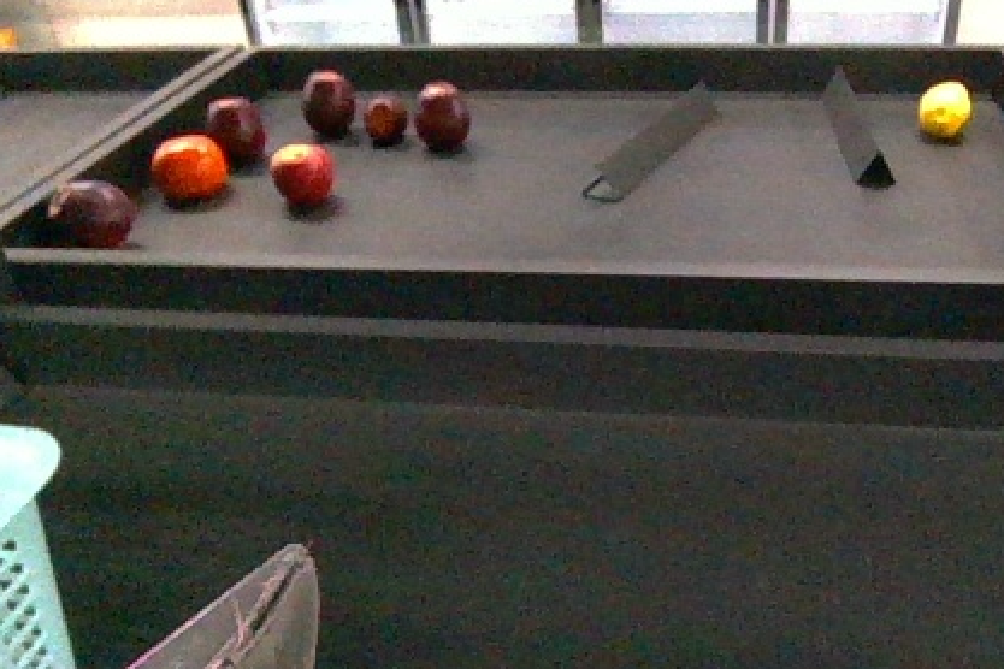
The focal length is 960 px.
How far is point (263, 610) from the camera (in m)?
0.086
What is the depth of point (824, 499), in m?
0.698
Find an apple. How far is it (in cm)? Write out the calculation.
Pixel: (302, 167)
Edge pixels: (302, 145), (302, 208)
Apparent size = 208 − 145 = 63 px
Real size ≈ 7.1 cm
Depth = focal length × real size / apparent size = 960 × 7.1 / 63 = 108.2 cm
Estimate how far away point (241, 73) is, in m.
1.389
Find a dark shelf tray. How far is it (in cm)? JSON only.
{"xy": [713, 626], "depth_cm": 60.3}
